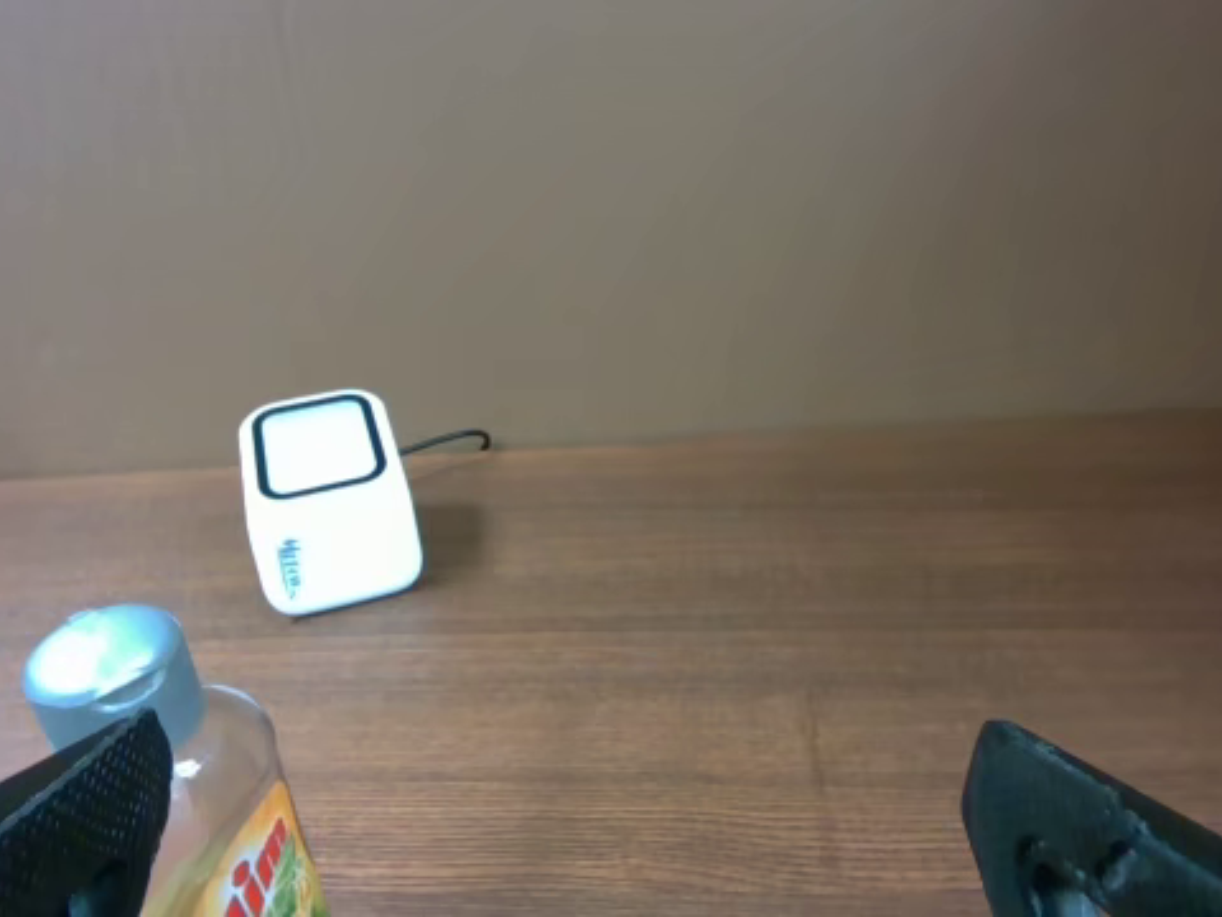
Input: A laser rangefinder at the camera fires one pulse that strikes both the white scanner and the yellow bottle seen at 108,666. Does the reflection off the white scanner come back earlier?
Output: no
Input: In a camera frame with z pointing forward, is the z-offset from the white scanner to the yellow bottle seen at 108,666 negative or positive?
Output: negative
Input: In a horizontally flipped, selfie-style version of this photo, is the yellow bottle seen at 108,666 on the left or right?
Output: right
Input: Suppose a sheet of paper hides the photo's left half. Would most of the white scanner be hidden?
Output: yes
Input: Would the white scanner have to move leftward in the picture to reach its centre?
Output: no
